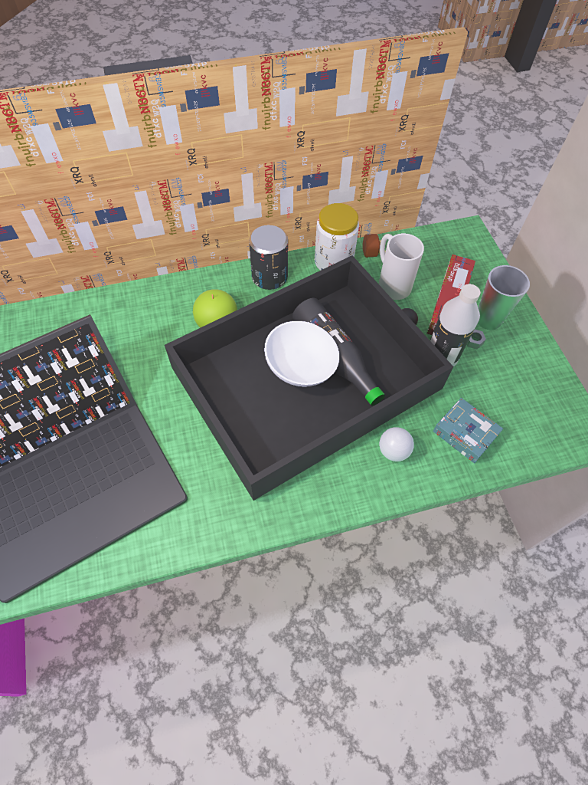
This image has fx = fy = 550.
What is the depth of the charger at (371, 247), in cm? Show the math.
True size ≈ 4.4 cm
Edges: (371, 234), (371, 256)
Size in the image = 256 − 234 = 22 px
Distance = focal length × true size / size in the image = 550 × 4.4 / 22 = 110.0 cm
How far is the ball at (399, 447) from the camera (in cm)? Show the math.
True size ≈ 5.4 cm
Edges: (384, 432), (408, 456)
Size in the image = √((408 − 384)² + (456 − 432)²) = 34 px
Distance = focal length × true size / size in the image = 550 × 5.4 / 34 = 87.4 cm
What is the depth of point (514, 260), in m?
1.384
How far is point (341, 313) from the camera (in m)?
1.082
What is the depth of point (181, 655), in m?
1.500
